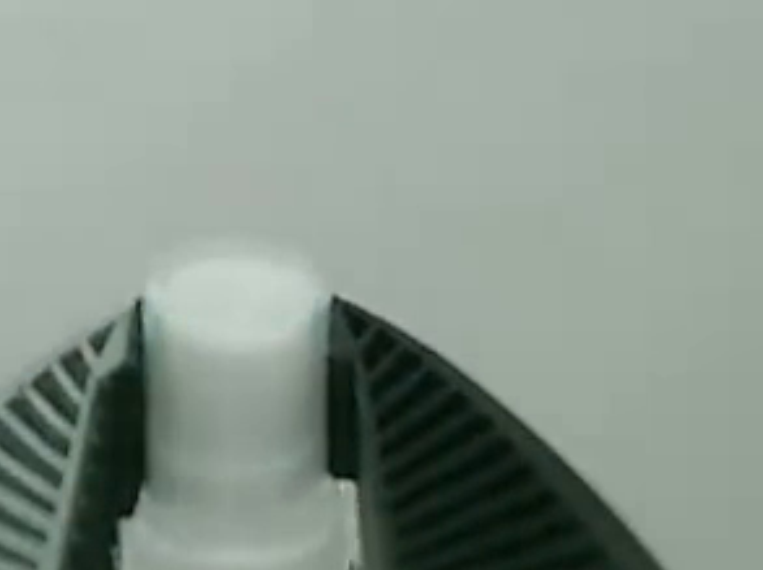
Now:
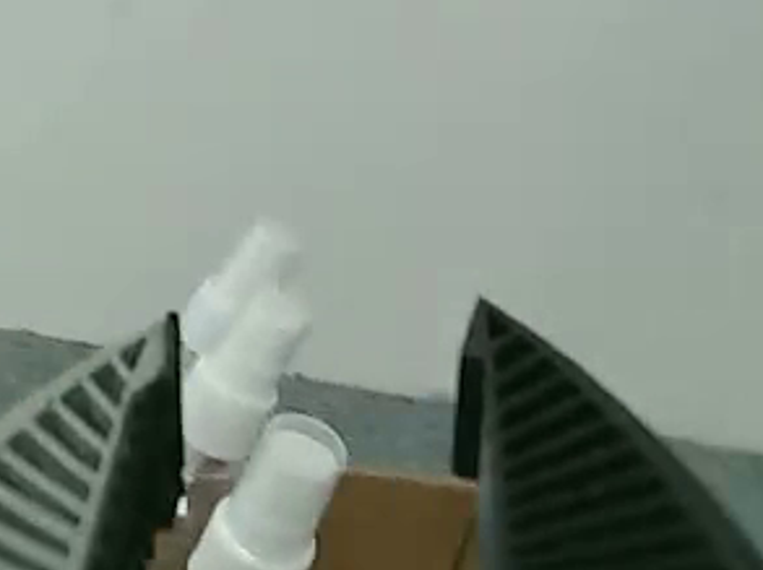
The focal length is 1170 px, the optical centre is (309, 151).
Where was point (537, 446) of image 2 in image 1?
on the gripper
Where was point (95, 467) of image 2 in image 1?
on the gripper
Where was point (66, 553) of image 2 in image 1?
on the gripper
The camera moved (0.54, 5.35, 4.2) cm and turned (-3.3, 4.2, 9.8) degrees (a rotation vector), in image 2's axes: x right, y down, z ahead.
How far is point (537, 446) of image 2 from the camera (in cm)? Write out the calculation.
In image 1: it moves with the camera, so can't triangulate
Depth ~ 10.4 cm
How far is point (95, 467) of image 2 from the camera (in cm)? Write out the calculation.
In image 1: it moves with the camera, so can't triangulate
Depth ~ 10.2 cm
